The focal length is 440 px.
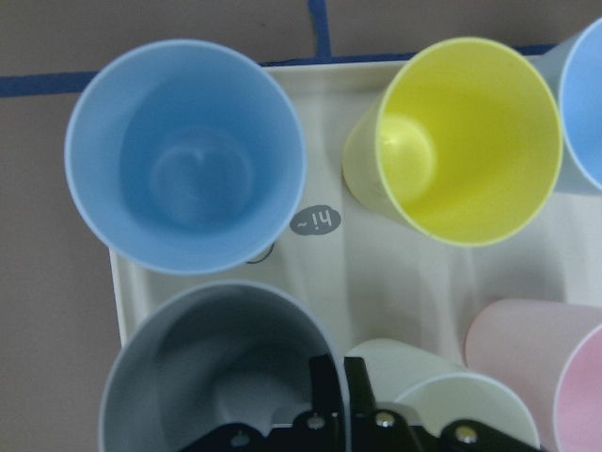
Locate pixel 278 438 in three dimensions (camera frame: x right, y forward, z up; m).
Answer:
(-0.006, 0.112, -0.054)

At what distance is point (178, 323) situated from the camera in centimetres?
16.6

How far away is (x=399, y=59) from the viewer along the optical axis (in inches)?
9.49

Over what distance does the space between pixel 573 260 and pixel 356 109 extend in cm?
16.2

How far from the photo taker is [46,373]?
21.2 cm

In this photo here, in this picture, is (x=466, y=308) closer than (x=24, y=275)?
No

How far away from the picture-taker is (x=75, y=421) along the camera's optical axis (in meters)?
0.216

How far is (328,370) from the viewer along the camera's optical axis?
5.71 inches

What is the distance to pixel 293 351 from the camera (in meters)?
0.207

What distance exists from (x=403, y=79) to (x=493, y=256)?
0.442ft

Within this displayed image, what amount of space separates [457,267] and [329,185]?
0.291 ft

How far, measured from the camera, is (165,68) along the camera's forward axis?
14.8cm

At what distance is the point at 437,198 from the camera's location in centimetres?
22.3

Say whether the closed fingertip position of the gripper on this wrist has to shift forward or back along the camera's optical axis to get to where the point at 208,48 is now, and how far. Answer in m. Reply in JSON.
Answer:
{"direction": "back", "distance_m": 0.020}

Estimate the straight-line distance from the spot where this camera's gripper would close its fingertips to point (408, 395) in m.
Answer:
0.029

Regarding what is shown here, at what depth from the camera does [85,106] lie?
136 mm

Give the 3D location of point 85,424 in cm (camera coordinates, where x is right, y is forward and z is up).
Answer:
(-10.9, 21.7, -9.8)

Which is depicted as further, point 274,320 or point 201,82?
point 274,320

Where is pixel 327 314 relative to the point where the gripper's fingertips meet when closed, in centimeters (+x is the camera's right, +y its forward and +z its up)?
(0.1, 7.7, 1.0)

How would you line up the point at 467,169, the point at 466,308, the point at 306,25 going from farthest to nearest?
the point at 466,308 → the point at 306,25 → the point at 467,169

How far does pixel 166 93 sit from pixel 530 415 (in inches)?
7.21

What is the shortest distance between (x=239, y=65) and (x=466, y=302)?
0.185m

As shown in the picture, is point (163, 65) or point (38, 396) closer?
point (163, 65)

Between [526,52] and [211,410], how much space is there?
261 millimetres

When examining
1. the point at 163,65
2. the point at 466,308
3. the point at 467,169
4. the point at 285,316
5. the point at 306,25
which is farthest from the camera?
the point at 466,308

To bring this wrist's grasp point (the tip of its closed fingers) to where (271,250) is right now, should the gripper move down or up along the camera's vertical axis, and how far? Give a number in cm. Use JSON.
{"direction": "up", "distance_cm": 4.6}

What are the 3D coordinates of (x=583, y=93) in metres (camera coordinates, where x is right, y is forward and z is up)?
(0.141, 0.219, 0.068)
